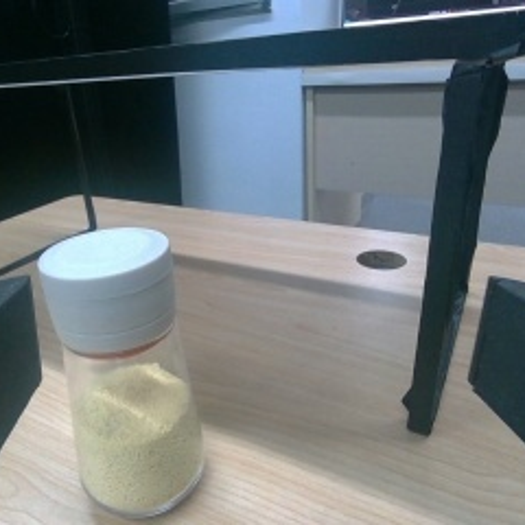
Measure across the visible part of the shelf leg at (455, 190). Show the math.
Physical size ≈ 22.5 cm
Opposite edges: (409, 427), (481, 62)
Size in the image = √((481 - 409)² + (427 - 62)²) = 372 px
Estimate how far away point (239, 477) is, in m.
0.294
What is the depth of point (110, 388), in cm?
24.2
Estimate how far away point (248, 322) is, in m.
0.476
